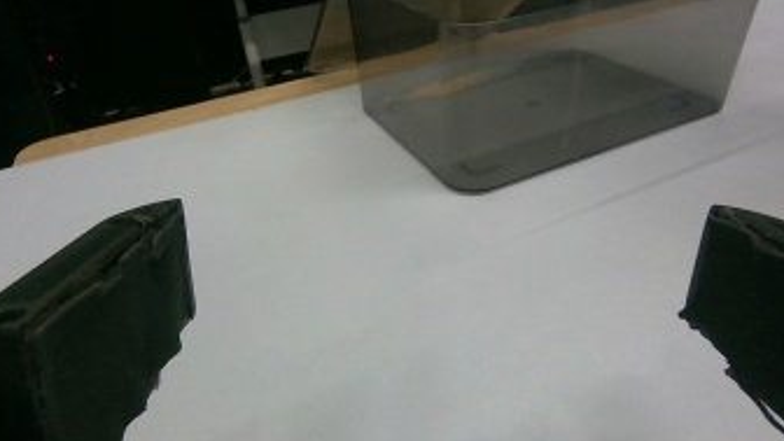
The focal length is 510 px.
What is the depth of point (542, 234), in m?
0.262
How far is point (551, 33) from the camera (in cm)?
25.8
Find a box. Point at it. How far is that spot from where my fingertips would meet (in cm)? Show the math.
Where the fingertips would meet: at (435, 237), depth ≈ 11.4 cm
Box: at (544, 54), depth ≈ 26.3 cm
Ahead = object depth - fingertip depth = 26.3 - 11.4 = 14.9 cm
Right of the fingertips ≈ 7.0 cm
Down from the fingertips ≈ -8.5 cm
Straight-line distance = √(ahead² + right² + down²) = √(14.9² + 7.0² + (-8.5)²) = 18.5 cm
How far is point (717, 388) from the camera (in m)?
0.184
